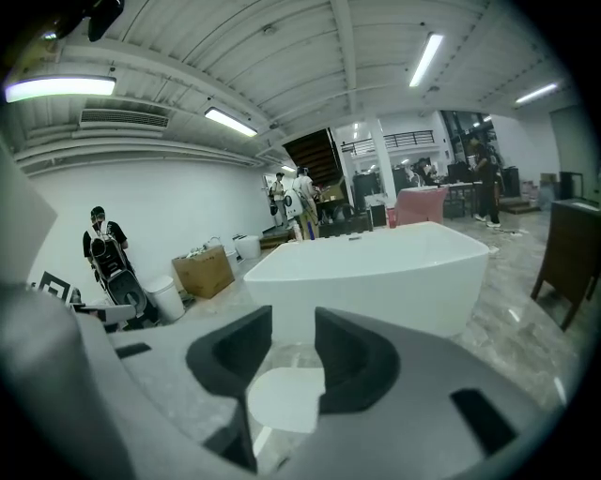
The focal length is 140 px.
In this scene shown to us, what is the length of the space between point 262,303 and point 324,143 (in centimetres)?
437.4

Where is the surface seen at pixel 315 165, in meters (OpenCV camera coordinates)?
(0.656, -2.281, 4.032)

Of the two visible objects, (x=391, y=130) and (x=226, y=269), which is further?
(x=391, y=130)

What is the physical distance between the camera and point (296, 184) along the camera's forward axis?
2.18 m

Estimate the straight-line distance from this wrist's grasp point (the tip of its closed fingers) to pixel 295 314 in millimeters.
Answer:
776

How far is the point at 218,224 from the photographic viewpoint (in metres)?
2.94

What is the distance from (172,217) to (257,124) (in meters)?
2.47

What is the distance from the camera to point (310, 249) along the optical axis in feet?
3.61

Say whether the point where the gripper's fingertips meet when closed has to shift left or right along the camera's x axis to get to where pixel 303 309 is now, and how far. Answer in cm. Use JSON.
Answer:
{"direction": "right", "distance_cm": 5.8}

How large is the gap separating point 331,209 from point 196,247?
2.94m

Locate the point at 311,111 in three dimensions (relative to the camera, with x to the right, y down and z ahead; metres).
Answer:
(0.363, -2.803, 2.446)

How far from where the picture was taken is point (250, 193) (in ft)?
13.33

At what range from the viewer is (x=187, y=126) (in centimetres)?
167.6

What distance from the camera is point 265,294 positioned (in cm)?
80.7

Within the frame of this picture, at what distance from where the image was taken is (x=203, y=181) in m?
2.65

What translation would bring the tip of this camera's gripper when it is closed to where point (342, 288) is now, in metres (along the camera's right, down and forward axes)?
(0.231, 0.177, 0.520)

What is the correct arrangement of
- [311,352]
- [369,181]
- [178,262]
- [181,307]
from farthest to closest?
[369,181] → [178,262] → [181,307] → [311,352]

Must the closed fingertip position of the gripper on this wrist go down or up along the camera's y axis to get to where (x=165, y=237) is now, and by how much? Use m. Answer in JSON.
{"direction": "up", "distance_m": 0.085}

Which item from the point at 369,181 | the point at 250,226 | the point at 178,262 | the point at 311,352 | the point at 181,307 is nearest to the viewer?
the point at 311,352

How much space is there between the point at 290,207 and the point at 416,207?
1.66 meters

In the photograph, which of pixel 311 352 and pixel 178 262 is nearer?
pixel 311 352

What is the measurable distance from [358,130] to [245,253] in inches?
178.96

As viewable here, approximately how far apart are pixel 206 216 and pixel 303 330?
2892mm

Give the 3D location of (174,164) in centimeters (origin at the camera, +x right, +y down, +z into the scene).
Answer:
(-229.5, -143.5, 202.4)

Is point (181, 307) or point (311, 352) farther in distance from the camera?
point (181, 307)

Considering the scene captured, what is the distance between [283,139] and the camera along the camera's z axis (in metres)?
3.12

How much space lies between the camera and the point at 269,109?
2.10m
